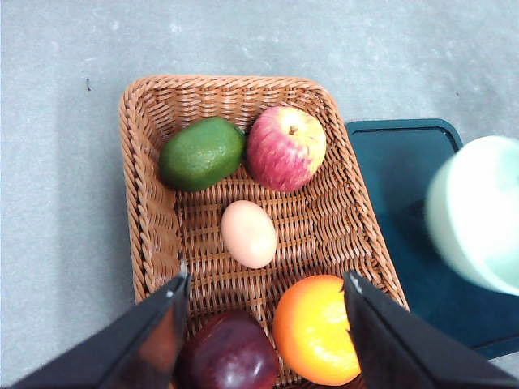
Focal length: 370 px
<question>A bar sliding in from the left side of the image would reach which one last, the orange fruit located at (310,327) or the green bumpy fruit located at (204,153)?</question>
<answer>the orange fruit</answer>
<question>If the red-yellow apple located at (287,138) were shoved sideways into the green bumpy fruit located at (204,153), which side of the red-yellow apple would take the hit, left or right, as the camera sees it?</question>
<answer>left</answer>
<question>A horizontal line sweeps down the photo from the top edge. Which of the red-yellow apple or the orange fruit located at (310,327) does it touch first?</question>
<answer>the red-yellow apple</answer>
